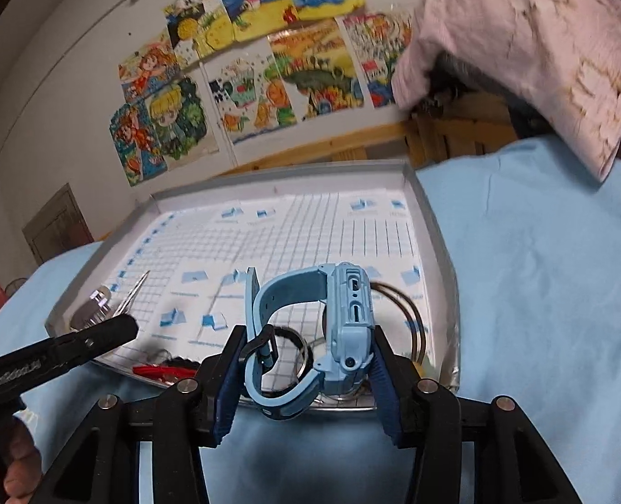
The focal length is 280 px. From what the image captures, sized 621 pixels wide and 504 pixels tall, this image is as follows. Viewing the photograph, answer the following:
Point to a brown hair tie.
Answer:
(411, 319)

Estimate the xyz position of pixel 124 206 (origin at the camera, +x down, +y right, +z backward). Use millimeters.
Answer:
(-233, -917, -1154)

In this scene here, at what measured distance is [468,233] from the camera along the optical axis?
0.183m

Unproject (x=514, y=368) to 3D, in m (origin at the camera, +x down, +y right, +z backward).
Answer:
(0.052, 0.094, -0.095)

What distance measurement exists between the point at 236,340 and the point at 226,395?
0.090ft

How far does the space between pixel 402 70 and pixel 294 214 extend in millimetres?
722

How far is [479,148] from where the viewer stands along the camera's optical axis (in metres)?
0.561

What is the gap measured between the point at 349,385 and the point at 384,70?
1.043 meters

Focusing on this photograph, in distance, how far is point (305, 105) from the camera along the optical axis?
91.2cm

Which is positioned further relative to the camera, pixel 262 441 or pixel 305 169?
pixel 305 169

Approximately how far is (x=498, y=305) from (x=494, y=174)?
173mm

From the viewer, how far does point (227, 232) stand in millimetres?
286

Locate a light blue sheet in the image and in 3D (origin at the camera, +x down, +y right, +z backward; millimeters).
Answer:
(529, 296), at (23, 121, -118)

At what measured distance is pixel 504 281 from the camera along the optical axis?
136 mm

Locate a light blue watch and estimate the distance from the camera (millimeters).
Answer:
(348, 319), 95 millimeters

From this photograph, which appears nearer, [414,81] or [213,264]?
[213,264]

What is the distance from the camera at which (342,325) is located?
9.4cm

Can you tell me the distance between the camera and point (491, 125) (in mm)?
455

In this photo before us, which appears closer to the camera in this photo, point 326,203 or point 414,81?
point 326,203

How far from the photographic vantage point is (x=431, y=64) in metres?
0.469
